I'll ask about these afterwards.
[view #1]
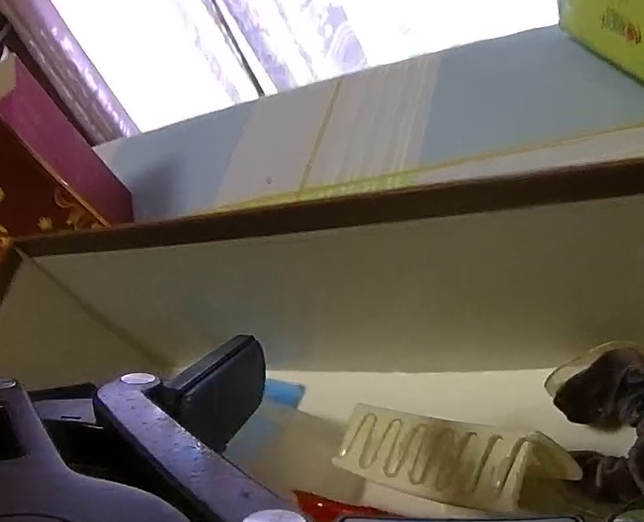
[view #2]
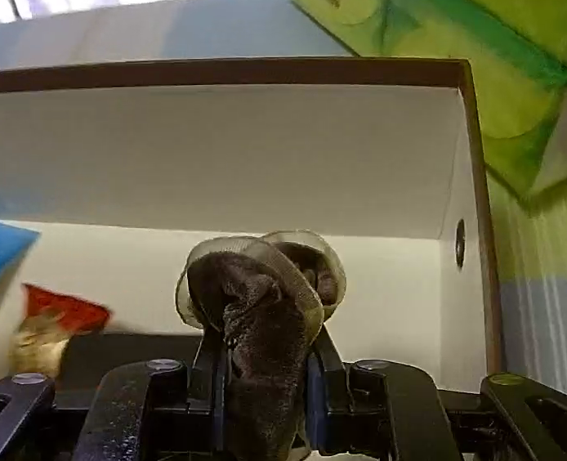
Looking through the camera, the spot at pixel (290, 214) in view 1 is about 19.8 centimeters away.
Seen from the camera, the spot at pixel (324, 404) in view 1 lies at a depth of 28.7 centimeters.
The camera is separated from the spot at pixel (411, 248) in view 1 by 19.3 centimeters.
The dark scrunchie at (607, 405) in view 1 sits 19.1 centimeters from the camera.
